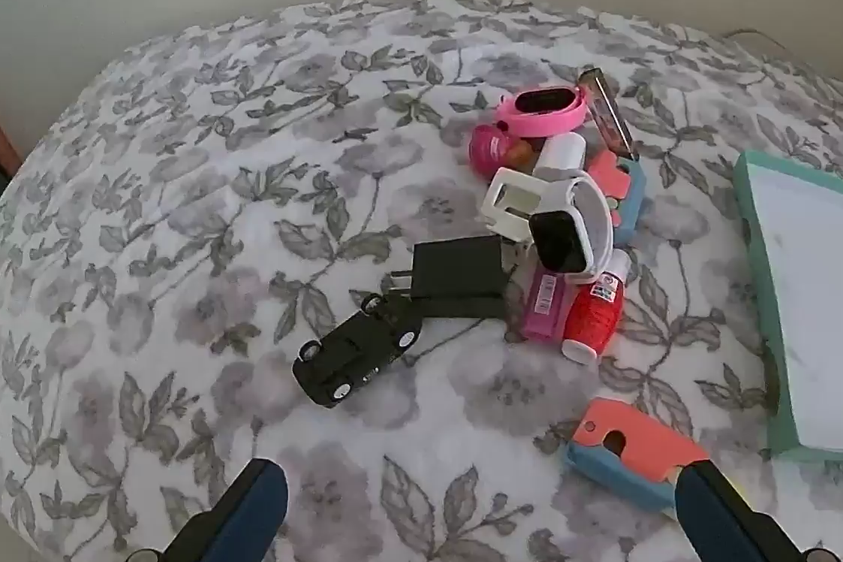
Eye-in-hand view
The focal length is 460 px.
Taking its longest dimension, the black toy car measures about 7.3 centimetres.
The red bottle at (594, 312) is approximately 2.7 centimetres in width.
